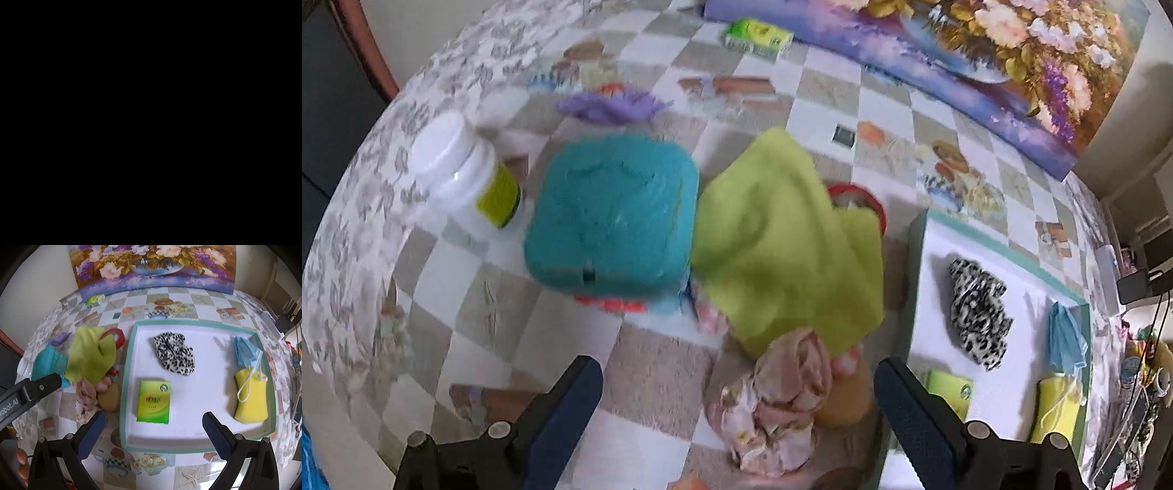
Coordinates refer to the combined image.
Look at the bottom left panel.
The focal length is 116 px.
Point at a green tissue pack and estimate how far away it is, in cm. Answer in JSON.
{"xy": [154, 402], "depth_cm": 16.6}
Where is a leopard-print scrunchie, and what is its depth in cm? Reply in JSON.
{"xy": [175, 355], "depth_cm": 17.8}
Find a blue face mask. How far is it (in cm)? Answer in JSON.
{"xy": [246, 350], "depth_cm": 16.6}
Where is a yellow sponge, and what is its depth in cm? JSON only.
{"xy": [251, 397], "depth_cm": 14.2}
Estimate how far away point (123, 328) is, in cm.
25.8
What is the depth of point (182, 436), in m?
0.168
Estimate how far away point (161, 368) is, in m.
0.209
